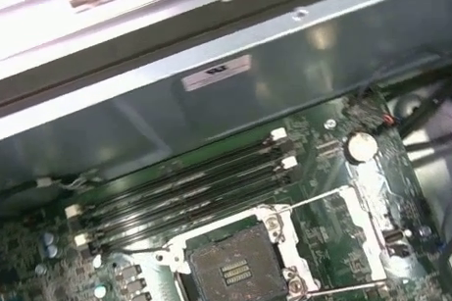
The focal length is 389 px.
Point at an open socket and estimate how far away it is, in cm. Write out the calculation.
Pixel: (231, 261)
Endpoints: (197, 287), (276, 257)
Size in pixels = √((276 − 197)² + (287 − 257)²) = 85 px
Physical size ≈ 5.9 cm
Depth = focal length × physical size / size in pixels = 389 × 5.9 / 85 = 27.0 cm
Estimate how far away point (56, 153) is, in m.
0.190
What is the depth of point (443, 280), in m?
0.266
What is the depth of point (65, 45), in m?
0.301
